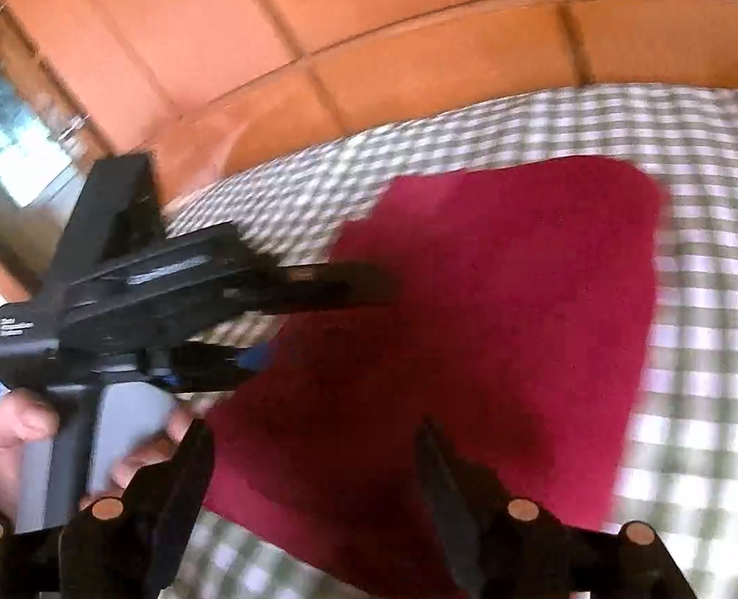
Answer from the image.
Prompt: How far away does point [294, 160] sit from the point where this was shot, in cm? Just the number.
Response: 57.7

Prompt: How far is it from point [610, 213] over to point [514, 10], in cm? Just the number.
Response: 31.9

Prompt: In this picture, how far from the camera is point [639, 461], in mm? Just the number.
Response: 145

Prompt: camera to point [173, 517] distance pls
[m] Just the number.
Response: 0.073

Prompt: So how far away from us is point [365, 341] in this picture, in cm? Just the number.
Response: 25.0

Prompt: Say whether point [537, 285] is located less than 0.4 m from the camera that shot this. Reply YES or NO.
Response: YES

